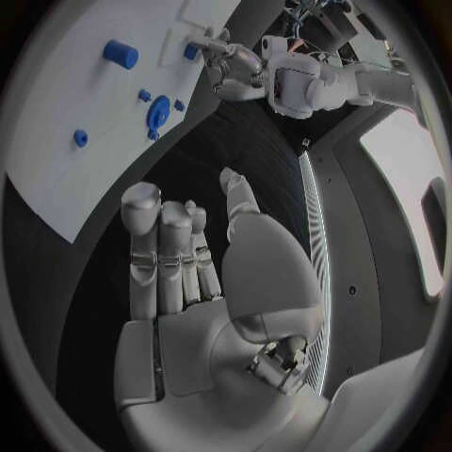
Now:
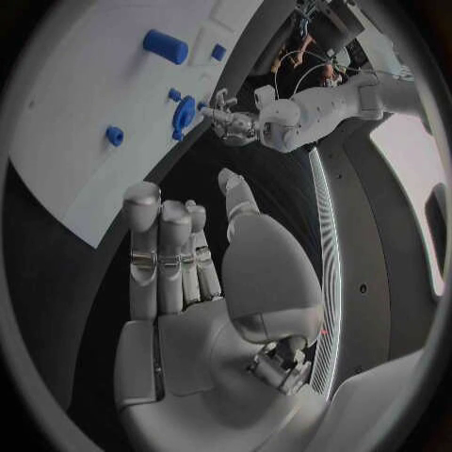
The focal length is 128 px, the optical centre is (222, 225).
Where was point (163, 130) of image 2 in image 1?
[136, 130]
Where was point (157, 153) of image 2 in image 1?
[132, 153]
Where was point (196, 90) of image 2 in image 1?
[169, 90]
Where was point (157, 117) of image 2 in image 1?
[128, 117]
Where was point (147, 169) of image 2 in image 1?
[122, 168]
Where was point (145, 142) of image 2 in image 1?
[116, 142]
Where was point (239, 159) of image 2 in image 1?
[227, 161]
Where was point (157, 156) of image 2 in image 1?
[132, 156]
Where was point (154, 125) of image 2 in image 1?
[125, 126]
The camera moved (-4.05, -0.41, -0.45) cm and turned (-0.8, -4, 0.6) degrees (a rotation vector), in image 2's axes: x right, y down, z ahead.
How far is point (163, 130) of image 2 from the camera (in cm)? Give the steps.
Match in image 1: (136, 130)
Lens distortion: too large to triangulate
Depth: about 18.6 cm
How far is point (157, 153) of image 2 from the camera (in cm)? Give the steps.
Match in image 1: (132, 153)
Lens distortion: too large to triangulate
Depth: about 21.8 cm
